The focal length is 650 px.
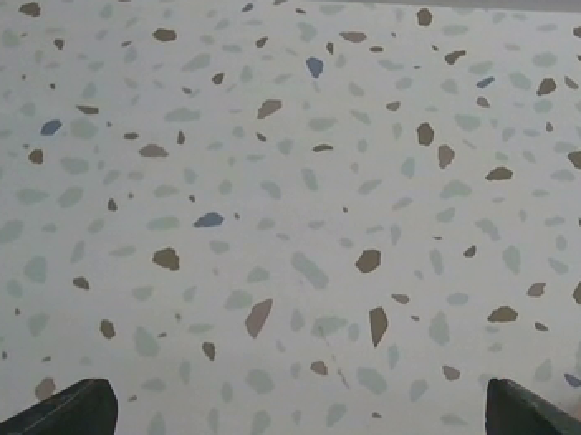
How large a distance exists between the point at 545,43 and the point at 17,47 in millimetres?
415

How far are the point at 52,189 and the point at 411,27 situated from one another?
0.985 ft

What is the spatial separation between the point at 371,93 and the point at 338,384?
22.7cm

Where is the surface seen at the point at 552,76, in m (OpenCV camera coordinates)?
(0.200, -0.107, 0.493)

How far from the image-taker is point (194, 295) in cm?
40.9

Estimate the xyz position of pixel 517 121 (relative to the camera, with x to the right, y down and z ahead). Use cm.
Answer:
(16.6, -7.0, 47.1)

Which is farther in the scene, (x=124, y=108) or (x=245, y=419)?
(x=124, y=108)

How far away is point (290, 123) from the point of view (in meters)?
0.48

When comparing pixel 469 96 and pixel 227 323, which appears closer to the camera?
pixel 227 323

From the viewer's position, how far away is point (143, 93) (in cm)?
50.2

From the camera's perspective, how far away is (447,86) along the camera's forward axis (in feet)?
1.61

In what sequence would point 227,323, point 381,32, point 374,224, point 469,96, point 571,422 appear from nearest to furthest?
point 571,422, point 227,323, point 374,224, point 469,96, point 381,32

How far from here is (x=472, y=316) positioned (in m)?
0.39

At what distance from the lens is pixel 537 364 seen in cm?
37.2

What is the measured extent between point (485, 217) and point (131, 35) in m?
0.31

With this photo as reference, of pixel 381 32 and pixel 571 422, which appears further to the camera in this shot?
pixel 381 32

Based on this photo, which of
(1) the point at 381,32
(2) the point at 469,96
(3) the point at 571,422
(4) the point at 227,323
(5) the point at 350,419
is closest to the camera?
(3) the point at 571,422

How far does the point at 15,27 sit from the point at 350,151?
29.3cm

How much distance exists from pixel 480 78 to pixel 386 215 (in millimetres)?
145

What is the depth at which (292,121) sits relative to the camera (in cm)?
48.1

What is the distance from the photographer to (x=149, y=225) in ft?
1.44

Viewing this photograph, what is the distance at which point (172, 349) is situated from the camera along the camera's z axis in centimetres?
39.0

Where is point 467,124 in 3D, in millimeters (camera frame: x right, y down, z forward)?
(129, -67, 472)
